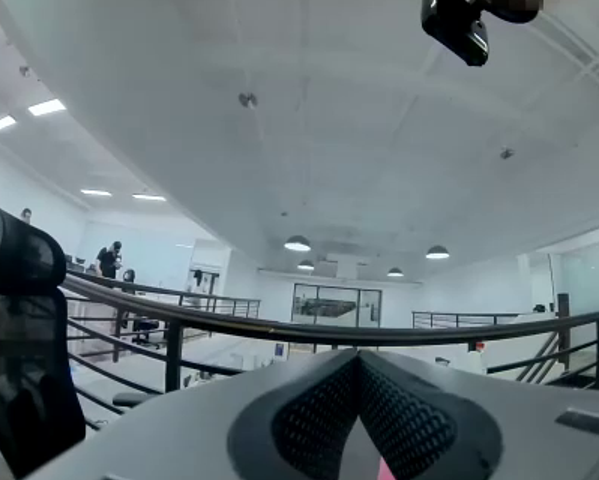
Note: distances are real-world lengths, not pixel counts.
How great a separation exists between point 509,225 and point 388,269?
13.494 ft

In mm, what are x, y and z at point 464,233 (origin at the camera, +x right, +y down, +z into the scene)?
(3675, -143, 4200)

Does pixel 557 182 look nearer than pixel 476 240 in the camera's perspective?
Yes

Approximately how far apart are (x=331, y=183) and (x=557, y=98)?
12.721 ft

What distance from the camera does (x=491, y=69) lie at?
146.7 cm

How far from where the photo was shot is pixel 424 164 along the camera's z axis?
3221 mm

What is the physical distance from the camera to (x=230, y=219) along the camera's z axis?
4.500 metres

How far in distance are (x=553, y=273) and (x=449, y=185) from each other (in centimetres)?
320.1

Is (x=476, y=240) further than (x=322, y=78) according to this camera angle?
Yes

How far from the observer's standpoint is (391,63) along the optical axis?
6.218 ft

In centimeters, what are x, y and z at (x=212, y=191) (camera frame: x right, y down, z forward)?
(-141.4, -76.6, 366.8)

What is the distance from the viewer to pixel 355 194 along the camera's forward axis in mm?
4486

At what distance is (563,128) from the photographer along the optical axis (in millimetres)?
1534

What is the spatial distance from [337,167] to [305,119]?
111.1cm

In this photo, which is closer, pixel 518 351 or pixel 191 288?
pixel 518 351

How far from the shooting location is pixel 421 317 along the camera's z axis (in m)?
5.829

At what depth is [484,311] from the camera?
3.811m

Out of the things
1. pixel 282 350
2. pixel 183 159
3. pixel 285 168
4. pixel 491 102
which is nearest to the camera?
pixel 491 102

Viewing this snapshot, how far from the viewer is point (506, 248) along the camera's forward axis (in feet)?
9.844

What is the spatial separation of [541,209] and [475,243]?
5.604 ft

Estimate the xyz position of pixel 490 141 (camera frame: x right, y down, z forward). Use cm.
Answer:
(266.3, -146.9, 234.2)

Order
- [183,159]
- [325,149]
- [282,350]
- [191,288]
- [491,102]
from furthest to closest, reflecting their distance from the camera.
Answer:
1. [282,350]
2. [191,288]
3. [325,149]
4. [183,159]
5. [491,102]

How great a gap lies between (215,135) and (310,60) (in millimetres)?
1709
